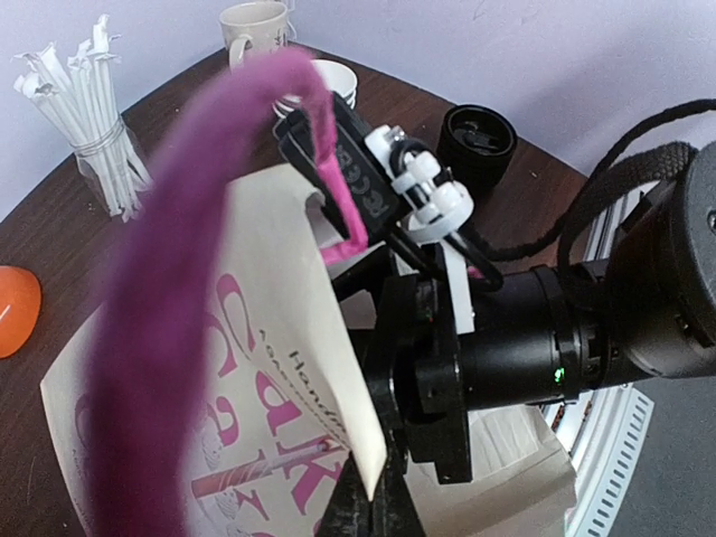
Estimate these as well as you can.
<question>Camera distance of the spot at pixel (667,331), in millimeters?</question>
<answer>Maybe 71 mm.</answer>
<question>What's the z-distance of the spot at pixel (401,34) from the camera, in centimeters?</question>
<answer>Roughly 55.1 cm.</answer>
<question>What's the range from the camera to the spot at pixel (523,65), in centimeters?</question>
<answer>The spot at pixel (523,65) sits about 47.5 cm away.</answer>
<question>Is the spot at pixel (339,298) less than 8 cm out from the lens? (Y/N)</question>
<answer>N</answer>
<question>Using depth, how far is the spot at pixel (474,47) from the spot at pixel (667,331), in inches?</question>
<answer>Straight line: 22.7 in.</answer>
